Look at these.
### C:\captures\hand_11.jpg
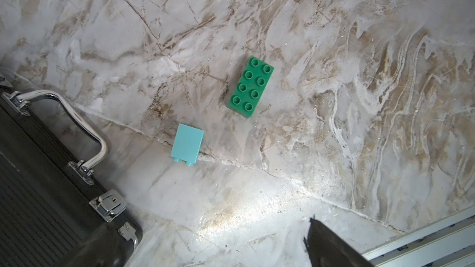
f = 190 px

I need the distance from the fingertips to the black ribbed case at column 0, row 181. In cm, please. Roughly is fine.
21 cm
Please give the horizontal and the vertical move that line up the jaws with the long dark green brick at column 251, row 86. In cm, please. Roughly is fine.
right: 5 cm, then up: 2 cm
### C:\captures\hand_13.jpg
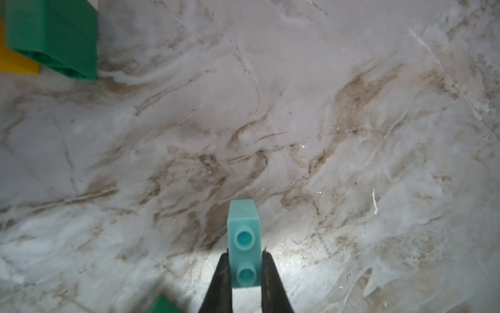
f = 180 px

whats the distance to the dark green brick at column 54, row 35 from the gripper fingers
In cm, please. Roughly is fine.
14 cm
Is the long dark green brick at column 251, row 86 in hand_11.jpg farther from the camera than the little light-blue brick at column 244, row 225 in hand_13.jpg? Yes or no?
yes
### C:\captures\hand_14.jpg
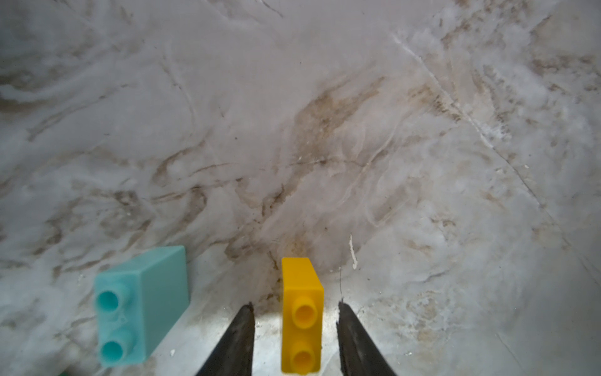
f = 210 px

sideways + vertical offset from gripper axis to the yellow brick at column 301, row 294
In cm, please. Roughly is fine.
right: 0 cm, then up: 2 cm
